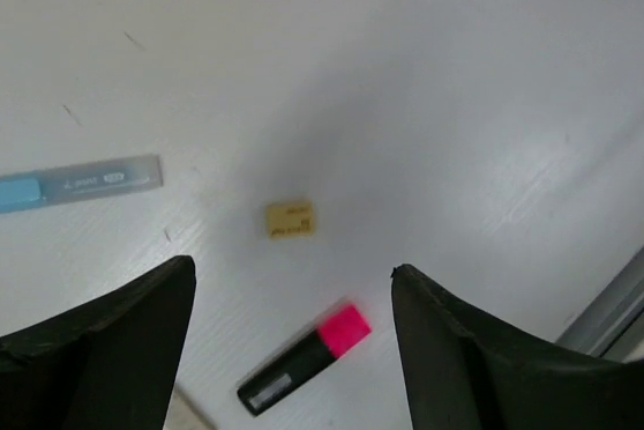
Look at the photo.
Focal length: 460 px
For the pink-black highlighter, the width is 3 cm.
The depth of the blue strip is 29 cm.
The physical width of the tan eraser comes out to 3 cm.
